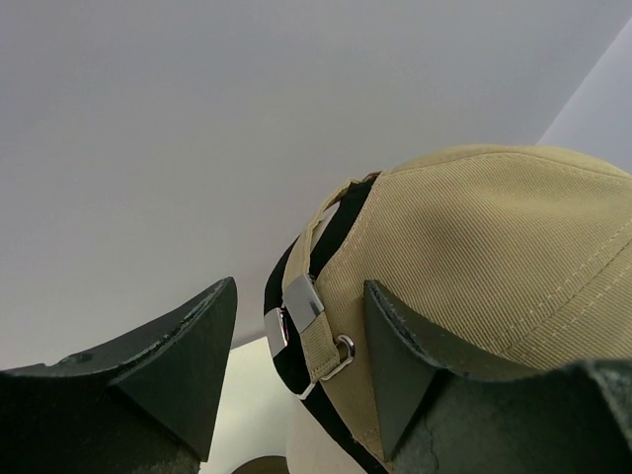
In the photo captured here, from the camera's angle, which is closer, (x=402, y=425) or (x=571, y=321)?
(x=402, y=425)

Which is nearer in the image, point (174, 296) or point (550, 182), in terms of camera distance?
point (550, 182)

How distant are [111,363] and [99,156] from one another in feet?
0.835

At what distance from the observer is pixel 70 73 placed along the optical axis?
0.233 meters

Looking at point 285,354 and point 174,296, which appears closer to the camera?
point 285,354

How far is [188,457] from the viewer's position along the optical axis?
0.095 m

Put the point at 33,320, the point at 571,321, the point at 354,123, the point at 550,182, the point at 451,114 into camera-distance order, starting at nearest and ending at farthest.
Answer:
the point at 571,321, the point at 550,182, the point at 33,320, the point at 354,123, the point at 451,114

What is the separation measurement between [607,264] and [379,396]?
0.273 feet

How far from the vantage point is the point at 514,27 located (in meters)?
0.503

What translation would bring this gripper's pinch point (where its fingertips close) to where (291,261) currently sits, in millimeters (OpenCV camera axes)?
(-4, -9, 12)

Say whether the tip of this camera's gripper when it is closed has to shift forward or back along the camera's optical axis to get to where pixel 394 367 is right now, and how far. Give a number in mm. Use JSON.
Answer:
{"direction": "back", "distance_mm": 55}

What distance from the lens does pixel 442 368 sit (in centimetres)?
6.3

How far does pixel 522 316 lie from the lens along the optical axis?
120mm

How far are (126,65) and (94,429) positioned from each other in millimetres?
255

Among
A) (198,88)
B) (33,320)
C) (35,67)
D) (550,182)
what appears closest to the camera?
(550,182)

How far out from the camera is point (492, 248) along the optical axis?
13.0 cm

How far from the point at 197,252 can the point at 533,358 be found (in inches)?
14.10

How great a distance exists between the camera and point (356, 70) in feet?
1.251

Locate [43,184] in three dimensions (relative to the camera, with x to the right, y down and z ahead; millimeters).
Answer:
(-188, -40, 267)

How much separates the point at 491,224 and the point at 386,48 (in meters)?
0.315

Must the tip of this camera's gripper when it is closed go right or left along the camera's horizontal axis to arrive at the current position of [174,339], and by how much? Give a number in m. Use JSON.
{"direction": "left", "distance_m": 0.027}

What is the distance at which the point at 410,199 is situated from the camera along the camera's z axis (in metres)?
0.152

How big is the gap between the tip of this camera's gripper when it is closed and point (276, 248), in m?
0.357

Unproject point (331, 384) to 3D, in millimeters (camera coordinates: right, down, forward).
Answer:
(6, 51, 138)

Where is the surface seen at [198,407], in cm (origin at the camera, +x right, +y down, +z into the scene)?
(-3.1, 4.4, 10.3)

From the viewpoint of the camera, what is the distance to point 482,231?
5.23 inches

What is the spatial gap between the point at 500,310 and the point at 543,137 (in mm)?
868
